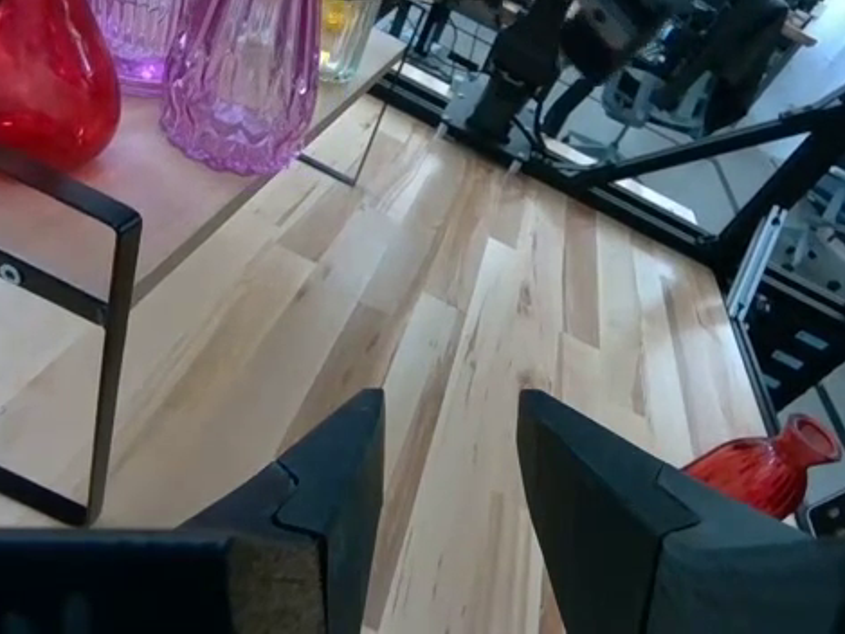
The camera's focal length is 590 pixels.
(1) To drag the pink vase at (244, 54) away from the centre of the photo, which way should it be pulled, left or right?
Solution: left
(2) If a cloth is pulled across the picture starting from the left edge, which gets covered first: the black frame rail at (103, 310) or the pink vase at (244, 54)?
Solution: the black frame rail
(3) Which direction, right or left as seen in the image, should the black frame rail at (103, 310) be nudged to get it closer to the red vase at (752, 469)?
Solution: right
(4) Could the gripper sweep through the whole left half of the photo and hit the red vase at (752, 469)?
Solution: no
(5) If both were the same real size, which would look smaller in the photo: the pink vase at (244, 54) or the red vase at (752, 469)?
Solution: the red vase
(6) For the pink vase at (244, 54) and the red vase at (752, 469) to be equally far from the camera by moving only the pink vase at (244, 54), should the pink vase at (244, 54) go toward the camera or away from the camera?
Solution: away from the camera
